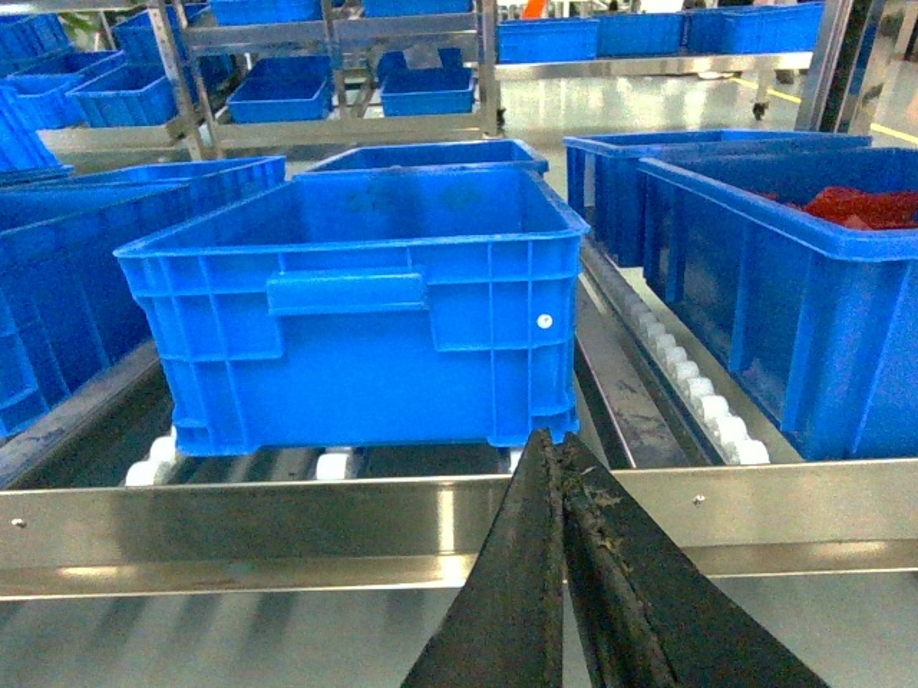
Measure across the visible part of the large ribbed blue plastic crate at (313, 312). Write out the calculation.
Actual span ≈ 28.9 cm
Edges: (147, 318), (573, 303)
Span in pixels = sqrt((573 - 147)^2 + (318 - 303)^2) = 426 px
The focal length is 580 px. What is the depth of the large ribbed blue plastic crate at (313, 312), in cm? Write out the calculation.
Depth = focal length * actual span / span in pixels = 580 * 28.9 / 426 = 39.3 cm
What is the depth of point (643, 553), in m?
0.070
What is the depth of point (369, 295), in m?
0.361
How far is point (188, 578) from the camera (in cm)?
42.5
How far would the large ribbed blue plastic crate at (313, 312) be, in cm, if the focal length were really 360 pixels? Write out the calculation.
Depth = focal length * actual span / span in pixels = 360 * 28.9 / 426 = 24.4 cm
